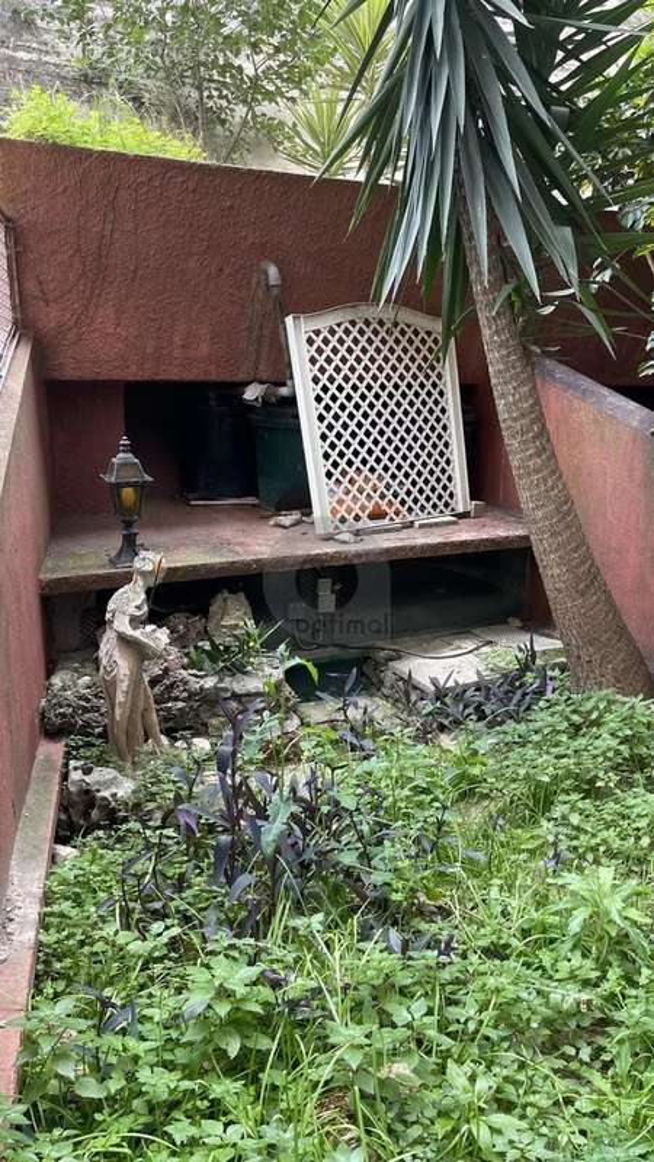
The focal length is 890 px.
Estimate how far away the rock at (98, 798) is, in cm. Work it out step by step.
Opposite edges: (62, 794), (133, 794)
Real span ~ 20.8 cm
Span in pixels = 133 - 62 = 71 px
Distance from the camera = focal length * real span / span in pixels = 890 * 20.8 / 71 = 260.7 cm
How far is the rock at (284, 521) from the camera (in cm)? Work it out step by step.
Opposite edges: (269, 523), (303, 519)
Real span ~ 17.2 cm
Span in pixels = sqrt((303 - 269)**2 + (523 - 519)**2) = 34 px
Distance from the camera = focal length * real span / span in pixels = 890 * 17.2 / 34 = 450.2 cm
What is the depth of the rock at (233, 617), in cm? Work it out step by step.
Opposite edges: (226, 590), (226, 642)
Real span ~ 23.0 cm
Span in pixels = 642 - 590 = 52 px
Distance from the camera = focal length * real span / span in pixels = 890 * 23.0 / 52 = 393.7 cm
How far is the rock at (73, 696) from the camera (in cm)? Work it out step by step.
Opposite edges: (73, 664), (73, 737)
Real span ~ 25.1 cm
Span in pixels = 737 - 664 = 73 px
Distance from the camera = focal length * real span / span in pixels = 890 * 25.1 / 73 = 306.0 cm
